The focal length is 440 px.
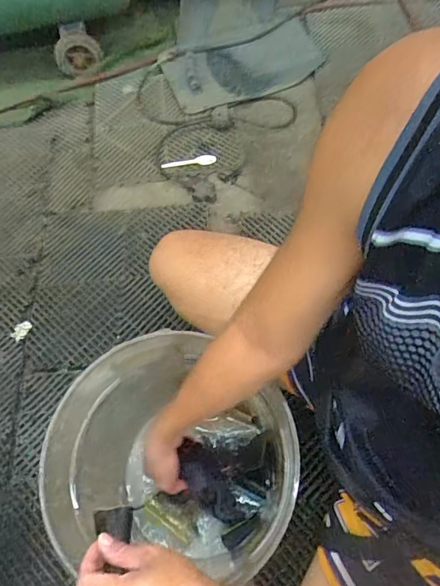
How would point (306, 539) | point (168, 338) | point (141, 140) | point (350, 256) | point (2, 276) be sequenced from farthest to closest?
point (141, 140)
point (2, 276)
point (168, 338)
point (306, 539)
point (350, 256)

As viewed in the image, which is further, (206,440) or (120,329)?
(120,329)

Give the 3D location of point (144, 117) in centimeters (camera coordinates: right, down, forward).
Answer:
(-20.4, -47.0, 117.9)

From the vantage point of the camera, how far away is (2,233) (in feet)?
3.514

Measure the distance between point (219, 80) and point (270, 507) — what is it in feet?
3.496

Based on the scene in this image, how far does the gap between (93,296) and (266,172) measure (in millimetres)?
506

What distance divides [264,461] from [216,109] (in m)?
0.868

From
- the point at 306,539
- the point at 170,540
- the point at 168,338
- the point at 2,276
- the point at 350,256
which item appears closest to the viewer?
the point at 350,256

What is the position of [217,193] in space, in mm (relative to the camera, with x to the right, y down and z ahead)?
(-6, -241, 1060)

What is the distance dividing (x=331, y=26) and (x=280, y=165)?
460mm

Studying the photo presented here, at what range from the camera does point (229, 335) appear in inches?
18.90

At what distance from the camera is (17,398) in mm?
884

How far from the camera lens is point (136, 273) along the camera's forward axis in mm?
985

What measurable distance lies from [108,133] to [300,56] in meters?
0.562

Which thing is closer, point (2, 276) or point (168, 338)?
point (168, 338)

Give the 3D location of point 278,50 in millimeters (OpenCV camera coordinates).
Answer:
(164, -678, 1227)

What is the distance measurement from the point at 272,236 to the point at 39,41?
0.876 m

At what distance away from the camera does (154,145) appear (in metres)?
1.128

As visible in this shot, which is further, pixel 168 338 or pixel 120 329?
pixel 120 329

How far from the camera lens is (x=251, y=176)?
107.3 centimetres

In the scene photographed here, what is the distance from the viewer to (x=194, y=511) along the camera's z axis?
738 millimetres

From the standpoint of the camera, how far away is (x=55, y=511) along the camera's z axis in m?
0.537

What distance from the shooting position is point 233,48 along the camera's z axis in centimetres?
120.9
